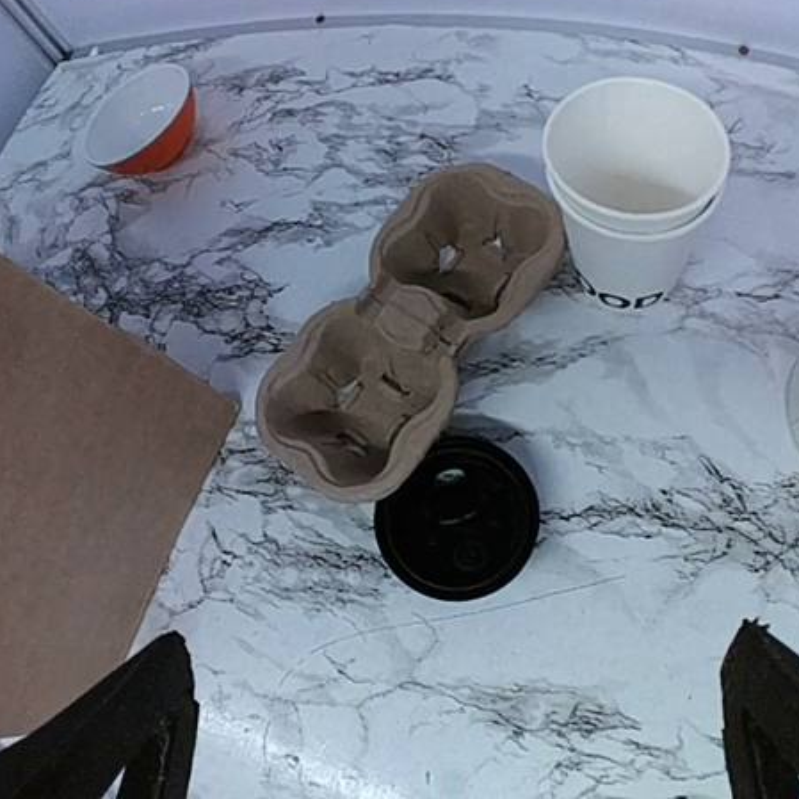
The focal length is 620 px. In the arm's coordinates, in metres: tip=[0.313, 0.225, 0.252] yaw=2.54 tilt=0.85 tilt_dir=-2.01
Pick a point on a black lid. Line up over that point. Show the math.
Black lid: pixel (458, 531)
Where the gripper would land: (541, 621)
Offset right in the picture ≈ -0.043 m
Offset up in the picture ≈ 0.053 m
Picture right, in the arm's axes = (cos(yaw), sin(yaw)) = (cos(2.54), sin(2.54)) = (-0.824, 0.566)
Picture up, in the arm's axes = (-sin(yaw), cos(yaw)) = (-0.566, -0.824)
Move = offset right × picture right + offset up × picture up = -0.043 × (-0.824, 0.566) + 0.053 × (-0.566, -0.824) = (0.005, -0.068) m
New position = tip + move = (0.313, 0.225) + (0.005, -0.068) = (0.318, 0.157) m
Distance to move = √(0.005² + (-0.068)²) = 0.068 m
Lined up before moving (within 0.02 m)? 0.068 ≥ 0.02, so no
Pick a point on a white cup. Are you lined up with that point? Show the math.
White cup: pixel (636, 150)
Where the gripper would land: (541, 621)
Offset right in the picture ≈ 0.069 m
Offset up in the picture ≈ 0.221 m
Picture right, in the arm's axes = (cos(yaw), sin(yaw)) = (cos(2.54), sin(2.54)) = (-0.824, 0.566)
Picture up, in the arm's axes = (-sin(yaw), cos(yaw)) = (-0.566, -0.824)
Move = offset right × picture right + offset up × picture up = 0.069 × (-0.824, 0.566) + 0.221 × (-0.566, -0.824) = (-0.182, -0.143) m
New position = tip + move = (0.313, 0.225) + (-0.182, -0.143) = (0.131, 0.082) m
Distance to move = √((-0.182)² + (-0.143)²) = 0.231 m
Lined up (within 0.02 m)? 0.231 ≥ 0.02, so no
